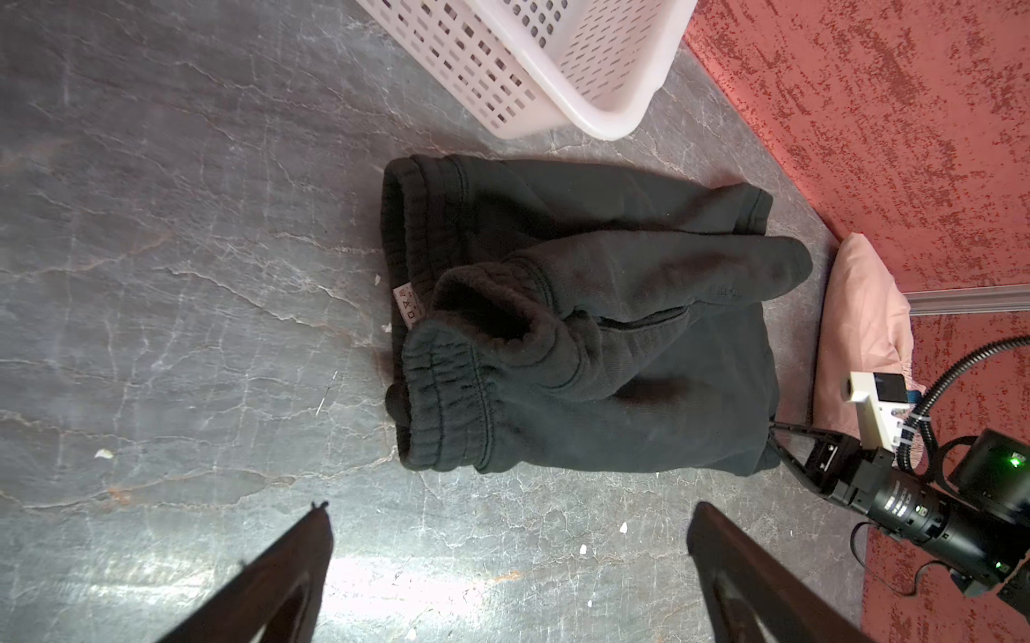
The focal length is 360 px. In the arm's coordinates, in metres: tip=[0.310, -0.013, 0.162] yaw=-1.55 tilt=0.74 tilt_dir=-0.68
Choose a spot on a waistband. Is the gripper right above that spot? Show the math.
Waistband: at (446, 400)
Going straight down, the gripper lands at: (382, 423)
Offset right in the picture ≈ 0.021 m
Offset up in the picture ≈ 0.019 m
Picture right, in the arm's axes = (cos(yaw), sin(yaw)) = (cos(-1.55), sin(-1.55)) = (0.021, -1.000)
Picture up, in the arm's axes = (-sin(yaw), cos(yaw)) = (1.000, 0.021)
Move = offset right * picture right + offset up * picture up = 0.021 * (0.021, -1.000) + 0.019 * (1.000, 0.021) = (0.019, -0.021) m
Target = tip + move = (0.310, -0.013) + (0.019, -0.021) = (0.329, -0.034) m
Length of the move = sqrt(0.019^2 + (-0.021)^2) = 0.028 m
Lined up (within 0.02 m)? 0.028 >= 0.02, so no
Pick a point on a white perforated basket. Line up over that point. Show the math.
White perforated basket: at (556, 100)
Going straight down, the gripper lands at: (382, 423)
Offset right in the picture ≈ 0.055 m
Offset up in the picture ≈ 0.155 m
Picture right, in the arm's axes = (cos(yaw), sin(yaw)) = (cos(-1.55), sin(-1.55)) = (0.021, -1.000)
Picture up, in the arm's axes = (-sin(yaw), cos(yaw)) = (1.000, 0.021)
Move = offset right * picture right + offset up * picture up = 0.055 * (0.021, -1.000) + 0.155 * (1.000, 0.021) = (0.156, -0.052) m
Target = tip + move = (0.310, -0.013) + (0.156, -0.052) = (0.466, -0.065) m
Length of the move = sqrt(0.156^2 + (-0.052)^2) = 0.164 m
Already lined up (within 0.02 m)? 0.164 >= 0.02, so no
